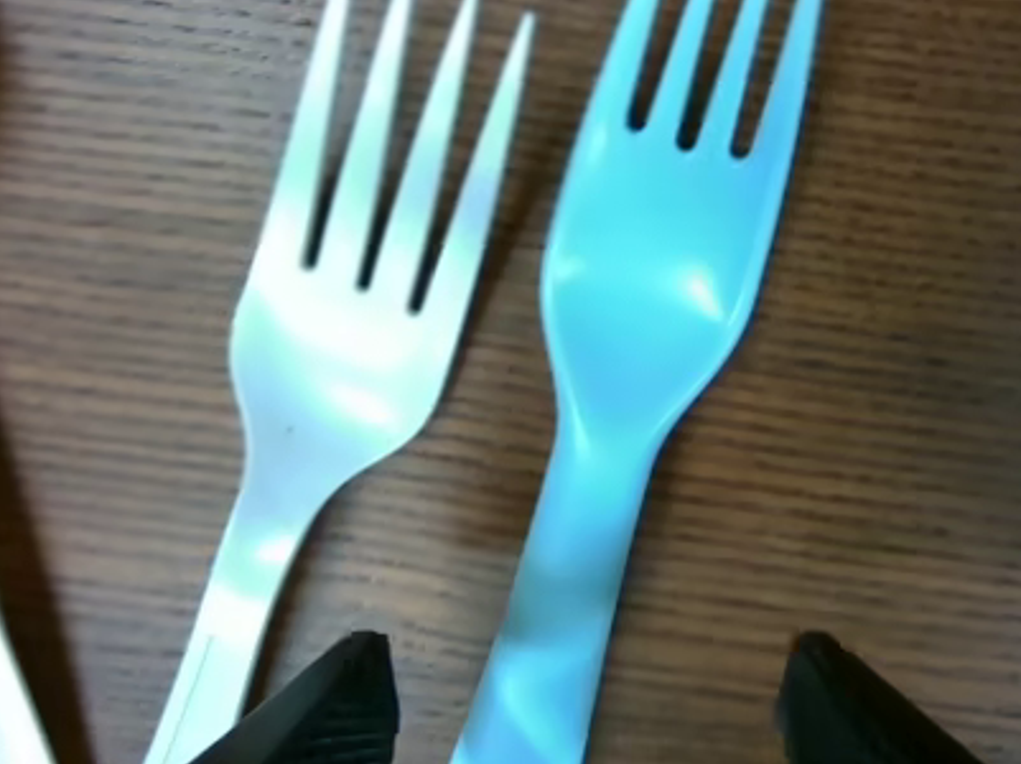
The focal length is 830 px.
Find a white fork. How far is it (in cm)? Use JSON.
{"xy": [337, 352], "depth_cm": 10.4}
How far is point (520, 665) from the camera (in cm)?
10.9
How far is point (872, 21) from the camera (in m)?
0.095
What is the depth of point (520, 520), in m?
0.113
